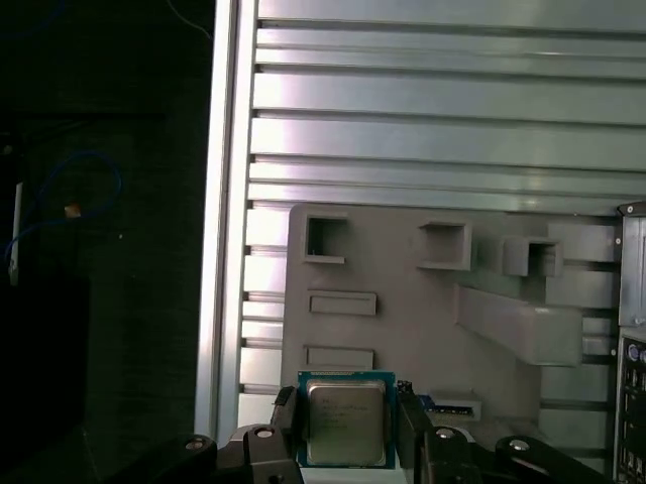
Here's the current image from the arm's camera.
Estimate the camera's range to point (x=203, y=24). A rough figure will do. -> Approx. 123 cm.
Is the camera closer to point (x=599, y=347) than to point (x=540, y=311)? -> No.
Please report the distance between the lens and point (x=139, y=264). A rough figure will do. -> Approx. 122 cm.
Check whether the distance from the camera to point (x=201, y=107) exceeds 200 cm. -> No.
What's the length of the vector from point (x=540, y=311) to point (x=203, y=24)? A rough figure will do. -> Approx. 135 cm.
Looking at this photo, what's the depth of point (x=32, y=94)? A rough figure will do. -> Approx. 124 cm.
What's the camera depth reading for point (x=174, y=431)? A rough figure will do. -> Approx. 119 cm.
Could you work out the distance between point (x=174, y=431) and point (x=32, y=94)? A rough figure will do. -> Approx. 113 cm.
